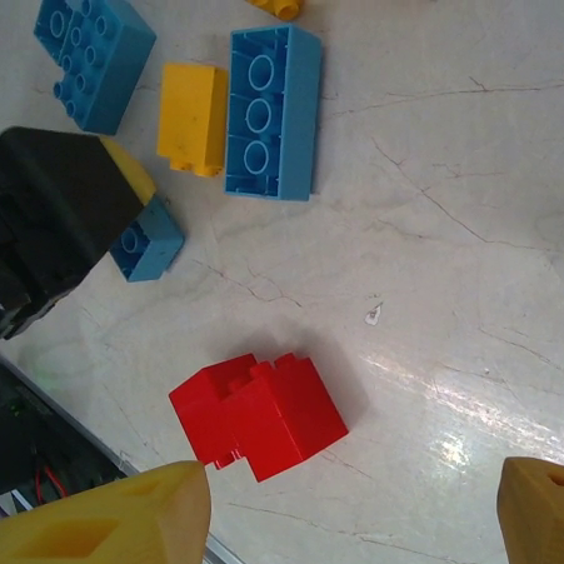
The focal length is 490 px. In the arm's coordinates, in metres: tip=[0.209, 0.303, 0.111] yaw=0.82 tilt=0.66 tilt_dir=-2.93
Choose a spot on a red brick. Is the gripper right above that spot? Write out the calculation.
Red brick: pixel (264, 414)
Spot straight below the gripper: (500, 375)
Offset right in the image ≈ -0.086 m
Offset up in the image ≈ -0.020 m
Image right, in the arm's axes = (cos(yaw), sin(yaw)) = (cos(0.82), sin(0.82)) = (0.682, 0.731)
Image up, in the arm's axes = (-sin(yaw), cos(yaw)) = (-0.731, 0.682)
Move = offset right · image right + offset up · image up = -0.086 · (0.682, 0.731) + (-0.020) · (-0.731, 0.682) = (-0.044, -0.077) m
Goal = tip + move = (0.209, 0.303) + (-0.044, -0.077) = (0.165, 0.226) m
Length of the move = √((-0.044)² + (-0.077)²) = 0.089 m
Lined up (within 0.02 m)? 0.089 ≥ 0.02, so no
